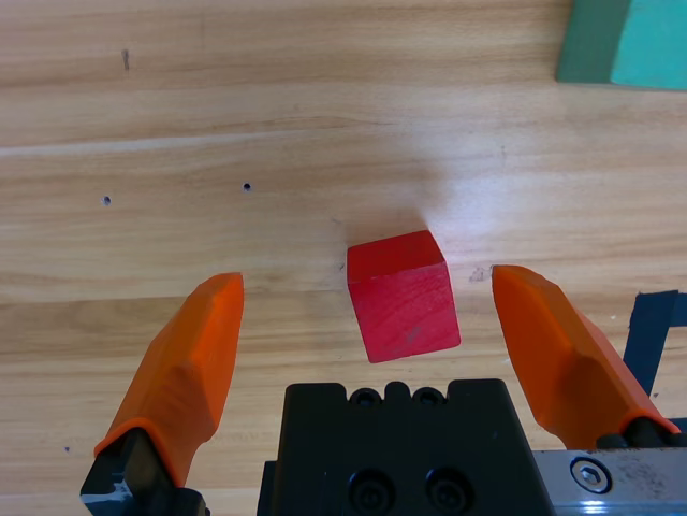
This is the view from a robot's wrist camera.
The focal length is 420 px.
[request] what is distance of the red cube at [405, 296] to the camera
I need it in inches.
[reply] It's 6.6 in away.
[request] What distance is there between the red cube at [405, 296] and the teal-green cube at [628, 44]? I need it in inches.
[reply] approx 4.4 in
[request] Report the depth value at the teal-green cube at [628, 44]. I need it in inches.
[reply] Somewhere near 5.2 in.
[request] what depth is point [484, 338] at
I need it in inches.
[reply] Somewhere near 8.8 in.
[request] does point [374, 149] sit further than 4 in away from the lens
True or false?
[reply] true
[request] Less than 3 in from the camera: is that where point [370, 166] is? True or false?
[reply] false
